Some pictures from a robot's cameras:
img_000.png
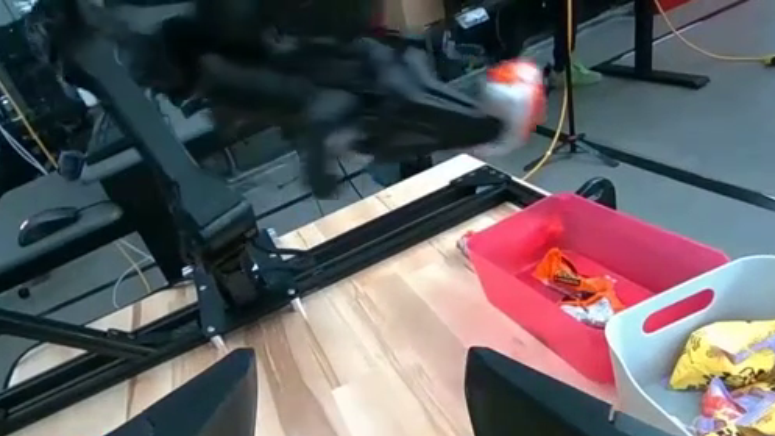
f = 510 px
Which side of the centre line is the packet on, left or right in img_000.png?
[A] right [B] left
A
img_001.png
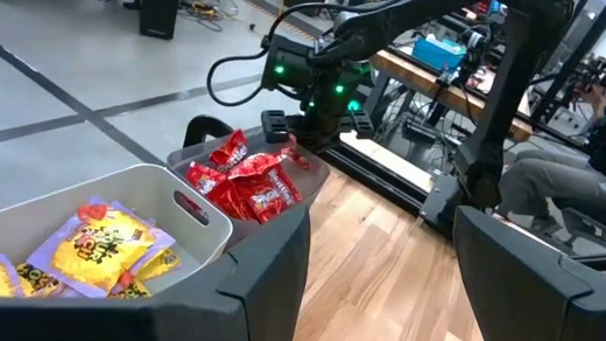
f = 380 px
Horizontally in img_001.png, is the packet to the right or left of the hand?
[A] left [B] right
A
